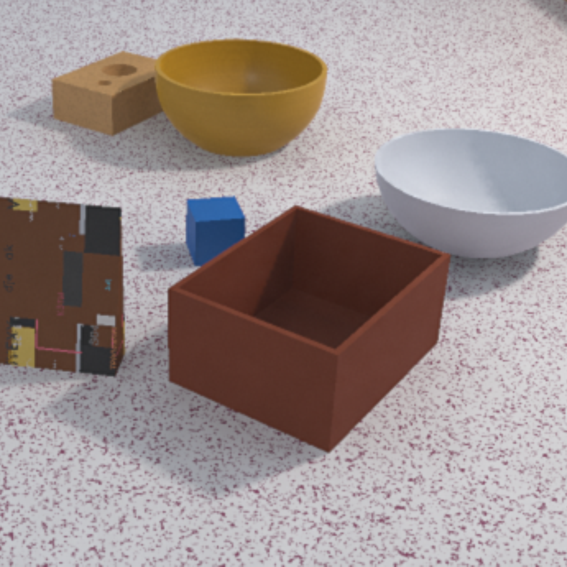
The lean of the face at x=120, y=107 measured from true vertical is 0°.
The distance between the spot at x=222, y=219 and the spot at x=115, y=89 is 10.7 inches.
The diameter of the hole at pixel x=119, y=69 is 1.4 inches.
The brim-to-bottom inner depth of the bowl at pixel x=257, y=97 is 2.6 inches.
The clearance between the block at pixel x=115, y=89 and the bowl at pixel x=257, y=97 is 0.9 inches.
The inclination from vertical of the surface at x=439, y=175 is 36°.
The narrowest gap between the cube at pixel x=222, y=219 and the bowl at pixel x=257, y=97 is 4.9 inches.
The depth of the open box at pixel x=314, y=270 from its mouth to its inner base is 2.4 inches.
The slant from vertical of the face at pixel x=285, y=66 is 8°.
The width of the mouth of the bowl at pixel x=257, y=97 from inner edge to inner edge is 5.7 inches.
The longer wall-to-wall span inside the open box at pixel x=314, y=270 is 5.2 inches.
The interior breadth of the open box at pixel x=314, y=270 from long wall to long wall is 4.1 inches.
